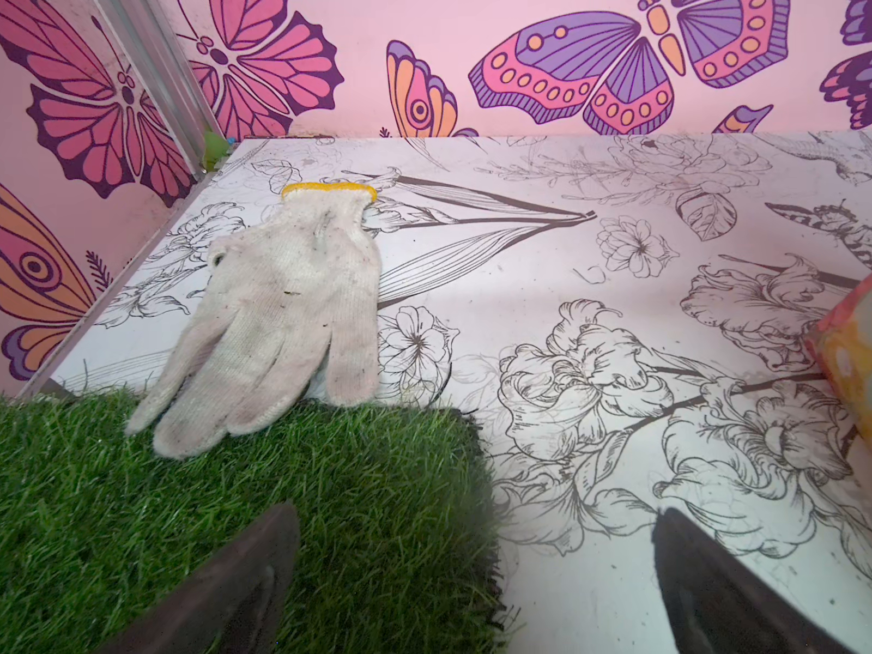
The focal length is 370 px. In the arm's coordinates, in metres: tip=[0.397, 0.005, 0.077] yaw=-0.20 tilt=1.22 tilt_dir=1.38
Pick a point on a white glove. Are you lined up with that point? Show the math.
White glove: pixel (287, 305)
Going straight down, the gripper lands at: (471, 579)
Offset right in the picture ≈ -0.112 m
Offset up in the picture ≈ 0.134 m
Picture right, in the arm's axes = (cos(yaw), sin(yaw)) = (cos(-0.20), sin(-0.20)) = (0.980, -0.199)
Picture up, in the arm's axes = (-sin(yaw), cos(yaw)) = (0.199, 0.980)
Move = offset right × picture right + offset up × picture up = -0.112 × (0.980, -0.199) + 0.134 × (0.199, 0.980) = (-0.083, 0.154) m
Goal = tip + move = (0.397, 0.005) + (-0.083, 0.154) = (0.314, 0.159) m
Distance to move = √((-0.083)² + 0.154²) = 0.175 m
Lined up (within 0.02 m)? 0.175 ≥ 0.02, so no
